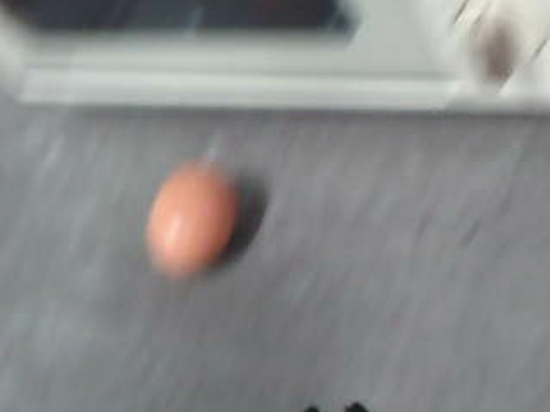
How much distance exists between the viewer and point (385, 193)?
39.0 cm

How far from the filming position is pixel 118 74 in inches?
18.62

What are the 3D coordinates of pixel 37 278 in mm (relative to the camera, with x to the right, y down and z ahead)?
(-137, 42, 462)

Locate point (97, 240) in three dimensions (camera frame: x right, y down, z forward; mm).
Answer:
(-102, 20, 459)

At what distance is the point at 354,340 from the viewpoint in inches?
13.83

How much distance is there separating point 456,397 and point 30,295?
25.8 cm

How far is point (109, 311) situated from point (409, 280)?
16.7cm

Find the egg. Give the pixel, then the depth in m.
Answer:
(188, 221), 0.390 m

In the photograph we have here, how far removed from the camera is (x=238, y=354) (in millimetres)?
374

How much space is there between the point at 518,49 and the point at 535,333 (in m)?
0.118

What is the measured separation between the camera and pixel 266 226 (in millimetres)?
411

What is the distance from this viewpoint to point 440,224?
36.6 cm

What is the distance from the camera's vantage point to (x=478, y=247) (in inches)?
13.80

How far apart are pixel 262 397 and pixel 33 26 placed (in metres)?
0.257

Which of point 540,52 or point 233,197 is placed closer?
point 540,52

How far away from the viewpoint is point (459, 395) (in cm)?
31.7

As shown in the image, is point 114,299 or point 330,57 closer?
point 330,57

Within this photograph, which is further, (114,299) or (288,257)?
(114,299)
